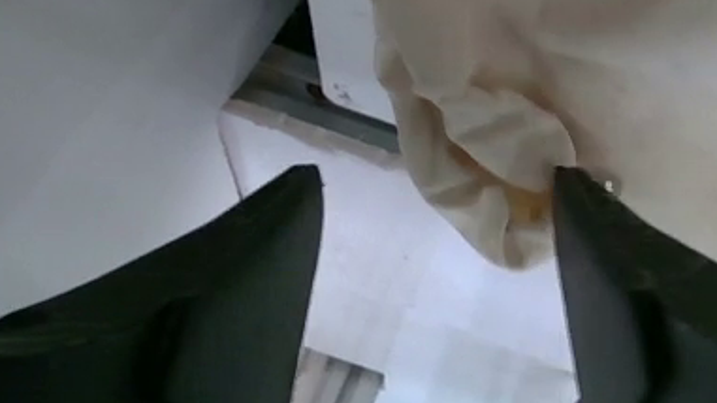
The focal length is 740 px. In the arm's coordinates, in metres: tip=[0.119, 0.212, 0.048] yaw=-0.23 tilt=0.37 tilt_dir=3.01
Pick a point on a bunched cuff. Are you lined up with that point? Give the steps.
Bunched cuff: at (484, 176)
Where the gripper would land: (468, 102)
Offset right in the picture: about 0.006 m
Offset up in the picture: about -0.021 m
Picture right, in the arm's axes = (cos(yaw), sin(yaw)) = (cos(-0.23), sin(-0.23)) = (0.974, -0.228)
Picture up, in the arm's axes = (-sin(yaw), cos(yaw)) = (0.228, 0.974)
Move = offset right * picture right + offset up * picture up = 0.006 * (0.974, -0.228) + (-0.021) * (0.228, 0.974) = (0.001, -0.022) m
New position = tip + move = (0.119, 0.212) + (0.001, -0.022) = (0.120, 0.190) m
Distance to move = sqrt(0.001^2 + (-0.022)^2) = 0.022 m
Lined up (within 0.02 m)? 0.022 >= 0.02, so no
